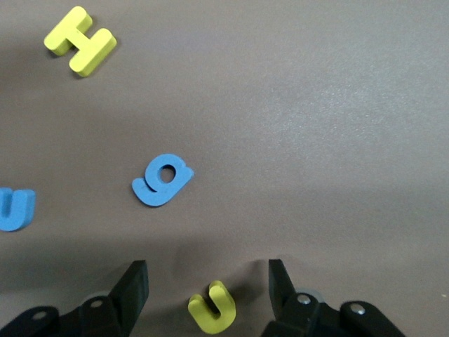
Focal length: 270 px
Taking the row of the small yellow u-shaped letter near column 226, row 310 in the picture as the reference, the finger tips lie above it.
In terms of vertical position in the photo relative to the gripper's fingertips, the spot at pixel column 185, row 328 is further down.
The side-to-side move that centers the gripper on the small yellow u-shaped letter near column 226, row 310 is 1.1 centimetres right.
